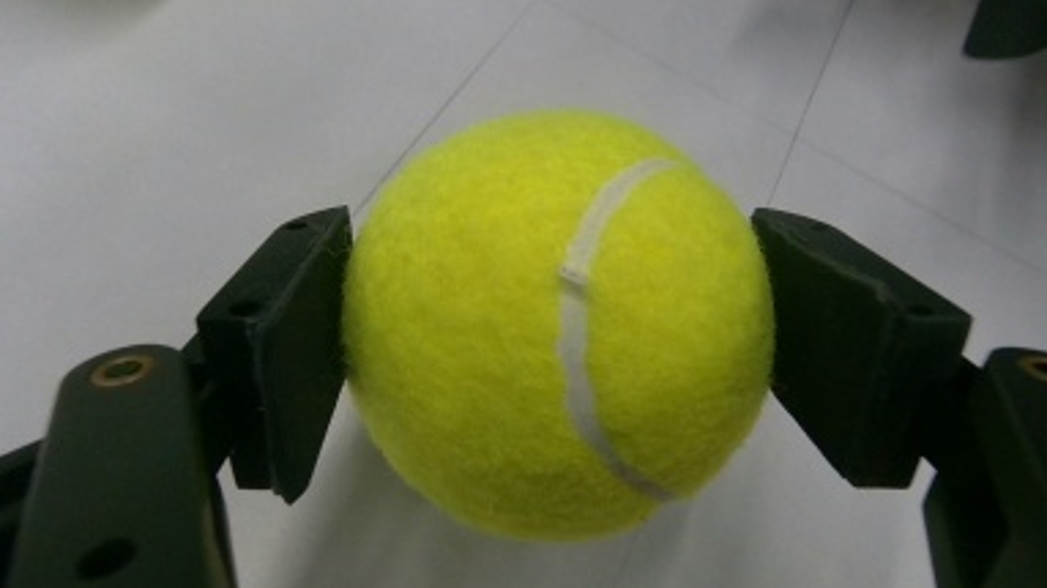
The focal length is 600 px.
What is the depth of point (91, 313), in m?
0.12
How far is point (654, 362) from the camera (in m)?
0.08
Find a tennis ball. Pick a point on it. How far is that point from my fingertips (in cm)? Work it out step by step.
Where the fingertips would meet: at (537, 275), depth ≈ 10.8 cm
Tennis ball: at (556, 313), depth ≈ 7.6 cm
Forward = object depth - fingertip depth = 7.6 - 10.8 = -3.2 cm
Right of the fingertips ≈ 0.1 cm
Down from the fingertips ≈ 0.6 cm
Total distance = √(forward² + right² + down²) = √((-3.2)² + 0.1² + 0.6²) = 3.3 cm
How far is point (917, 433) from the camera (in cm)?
8.0
